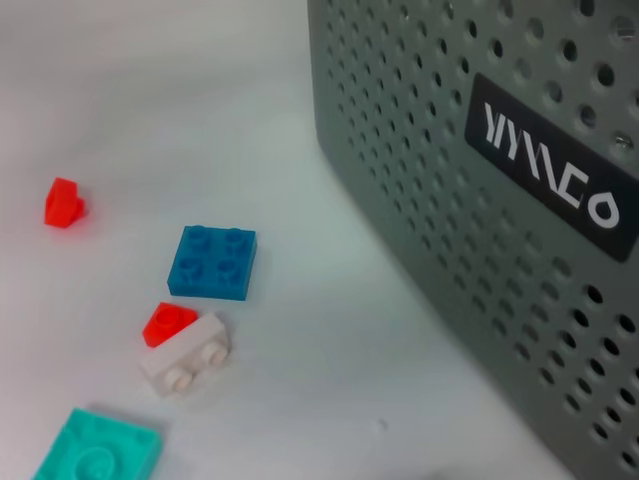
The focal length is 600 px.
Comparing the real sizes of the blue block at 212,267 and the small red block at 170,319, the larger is the blue block.
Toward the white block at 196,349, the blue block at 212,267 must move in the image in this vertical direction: down.
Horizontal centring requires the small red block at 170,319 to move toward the right.
